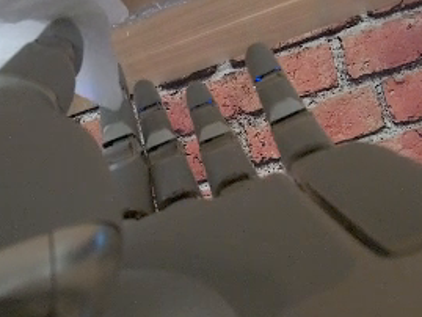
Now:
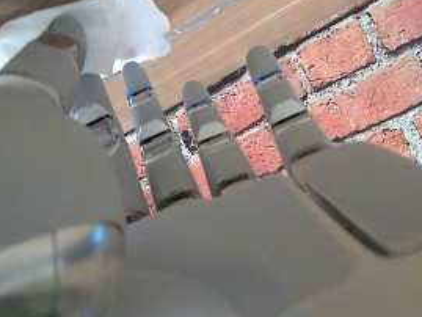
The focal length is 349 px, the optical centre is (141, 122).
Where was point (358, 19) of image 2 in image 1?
[329, 42]
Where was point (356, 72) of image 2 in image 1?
[318, 93]
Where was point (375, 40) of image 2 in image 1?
[341, 65]
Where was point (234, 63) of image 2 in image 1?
[208, 59]
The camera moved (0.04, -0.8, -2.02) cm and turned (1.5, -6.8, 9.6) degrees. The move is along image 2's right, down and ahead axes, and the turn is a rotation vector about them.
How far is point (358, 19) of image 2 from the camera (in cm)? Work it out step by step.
Same point in image 1: (329, 42)
Lens distortion: small, but non-square pixels can throw off triangulation
Depth by eye: about 46.2 cm
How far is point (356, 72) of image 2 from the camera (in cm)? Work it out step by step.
Same point in image 1: (318, 93)
Lens distortion: small, but non-square pixels can throw off triangulation
Depth by eye: about 46.3 cm
